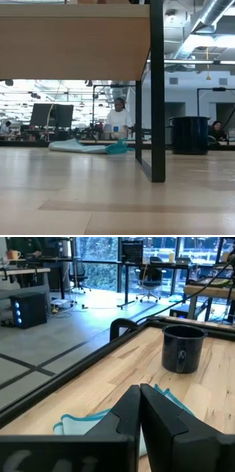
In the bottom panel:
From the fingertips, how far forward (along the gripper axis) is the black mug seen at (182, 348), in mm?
351
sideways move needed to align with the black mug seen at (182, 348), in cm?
right: 13.0
